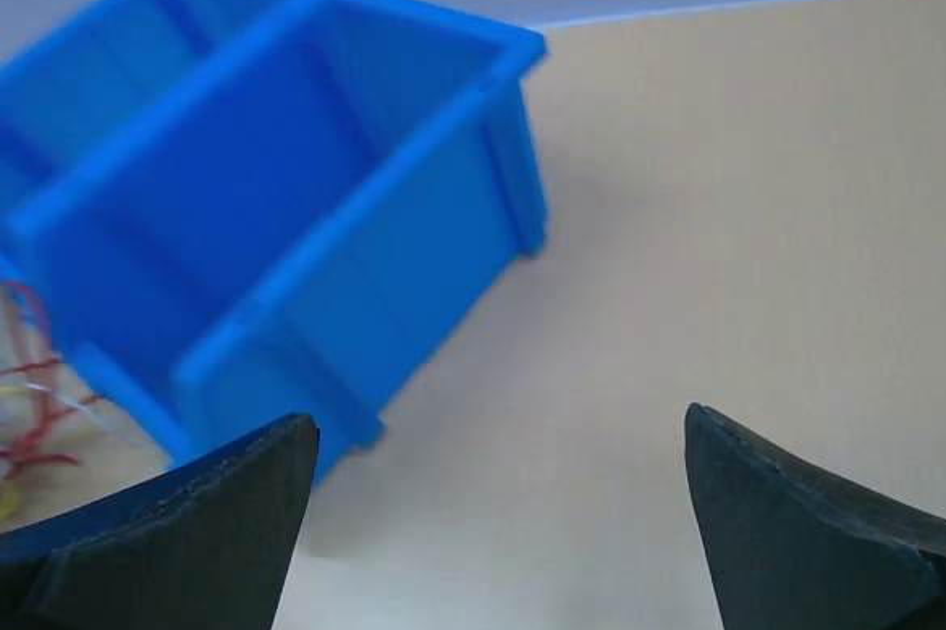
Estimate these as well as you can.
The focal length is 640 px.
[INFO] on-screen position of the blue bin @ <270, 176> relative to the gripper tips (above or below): above
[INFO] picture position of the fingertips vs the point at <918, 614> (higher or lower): higher
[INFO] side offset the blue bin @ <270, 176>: 13.4 cm to the left
